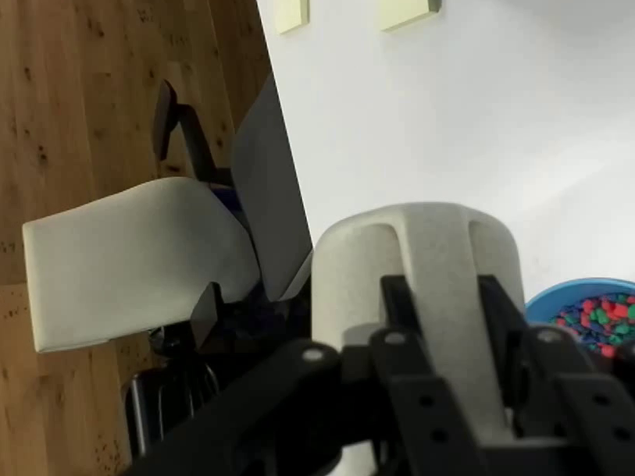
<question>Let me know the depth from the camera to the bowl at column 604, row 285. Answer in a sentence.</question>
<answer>It's 0.295 m away.</answer>
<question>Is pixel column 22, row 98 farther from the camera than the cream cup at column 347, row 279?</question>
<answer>Yes.</answer>
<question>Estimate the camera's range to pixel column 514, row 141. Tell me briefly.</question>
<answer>Somewhere near 0.409 m.</answer>
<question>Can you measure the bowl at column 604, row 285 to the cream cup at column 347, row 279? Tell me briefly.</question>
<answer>Around 0.193 m, point to point.</answer>
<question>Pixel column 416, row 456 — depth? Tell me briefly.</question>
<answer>Depth: 0.084 m.</answer>
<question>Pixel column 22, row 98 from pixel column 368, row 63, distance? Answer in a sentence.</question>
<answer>I'd say 2.070 m.</answer>
